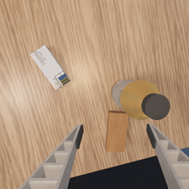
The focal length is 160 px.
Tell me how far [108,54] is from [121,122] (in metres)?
0.149

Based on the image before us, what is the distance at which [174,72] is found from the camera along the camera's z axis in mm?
344

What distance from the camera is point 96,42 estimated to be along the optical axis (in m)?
0.331

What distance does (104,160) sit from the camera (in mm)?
360

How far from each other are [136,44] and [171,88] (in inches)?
5.05

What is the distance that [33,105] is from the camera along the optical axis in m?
0.341

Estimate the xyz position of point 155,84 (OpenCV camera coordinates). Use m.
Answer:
(0.142, -0.023, 0.345)

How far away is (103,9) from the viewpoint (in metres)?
0.324

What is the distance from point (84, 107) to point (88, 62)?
0.098 m

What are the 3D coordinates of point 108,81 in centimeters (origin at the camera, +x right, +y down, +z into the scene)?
(3.2, -2.9, 34.1)

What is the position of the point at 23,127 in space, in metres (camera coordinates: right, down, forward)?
(-0.148, 0.069, 0.345)

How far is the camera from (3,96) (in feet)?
1.106

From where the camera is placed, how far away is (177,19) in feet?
1.086

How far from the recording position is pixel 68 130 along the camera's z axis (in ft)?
1.147

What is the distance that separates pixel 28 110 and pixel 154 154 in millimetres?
304

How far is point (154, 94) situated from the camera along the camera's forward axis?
6.83 inches
